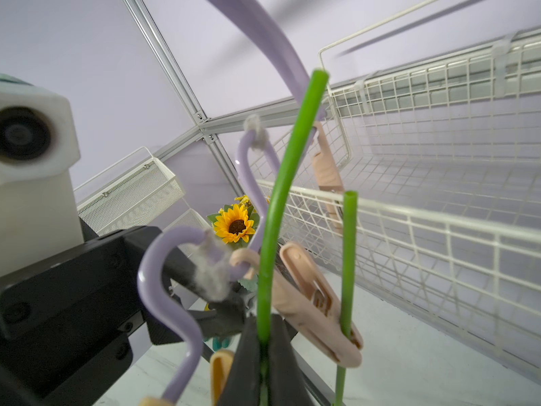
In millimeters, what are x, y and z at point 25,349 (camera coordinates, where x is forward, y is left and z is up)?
(92, 103, -57)

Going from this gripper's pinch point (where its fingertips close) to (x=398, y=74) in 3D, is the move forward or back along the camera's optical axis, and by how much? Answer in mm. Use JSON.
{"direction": "forward", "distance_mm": 108}

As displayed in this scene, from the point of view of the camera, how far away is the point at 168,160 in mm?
636

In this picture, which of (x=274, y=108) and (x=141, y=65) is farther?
(x=141, y=65)

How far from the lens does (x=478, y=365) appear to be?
0.346 metres

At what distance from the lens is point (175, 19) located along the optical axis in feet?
1.505

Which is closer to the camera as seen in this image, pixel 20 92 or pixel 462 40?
pixel 20 92

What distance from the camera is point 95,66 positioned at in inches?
19.83

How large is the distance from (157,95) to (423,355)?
0.764 metres

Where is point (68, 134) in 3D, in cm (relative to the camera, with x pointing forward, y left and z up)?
(9.8, 9.1, 2.9)

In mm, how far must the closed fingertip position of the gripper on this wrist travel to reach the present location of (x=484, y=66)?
215

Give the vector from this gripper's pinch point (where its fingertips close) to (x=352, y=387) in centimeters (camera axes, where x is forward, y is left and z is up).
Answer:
(29.0, -13.8, -23.4)

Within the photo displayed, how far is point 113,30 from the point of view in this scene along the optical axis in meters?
0.510

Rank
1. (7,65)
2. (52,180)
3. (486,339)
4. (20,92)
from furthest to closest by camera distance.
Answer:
(7,65) > (486,339) > (52,180) > (20,92)

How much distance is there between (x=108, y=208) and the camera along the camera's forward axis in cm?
54.6

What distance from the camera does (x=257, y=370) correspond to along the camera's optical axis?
0.068m

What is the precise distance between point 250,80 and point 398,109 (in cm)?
26.5

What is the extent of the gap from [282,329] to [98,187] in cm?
63.7

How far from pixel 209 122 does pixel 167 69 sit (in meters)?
0.164

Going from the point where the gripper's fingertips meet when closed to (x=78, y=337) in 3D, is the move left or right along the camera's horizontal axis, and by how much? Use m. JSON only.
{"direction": "left", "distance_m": 0.093}

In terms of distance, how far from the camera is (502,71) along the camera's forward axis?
0.158 metres

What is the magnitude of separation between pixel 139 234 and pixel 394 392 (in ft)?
1.422

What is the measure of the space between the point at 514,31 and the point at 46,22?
2.419 ft

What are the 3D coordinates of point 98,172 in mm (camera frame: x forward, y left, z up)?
(543, 427, 71)

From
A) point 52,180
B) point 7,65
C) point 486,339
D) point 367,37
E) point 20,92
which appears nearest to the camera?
point 20,92

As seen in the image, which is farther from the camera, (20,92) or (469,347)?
(469,347)

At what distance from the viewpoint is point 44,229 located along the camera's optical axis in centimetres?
10.6
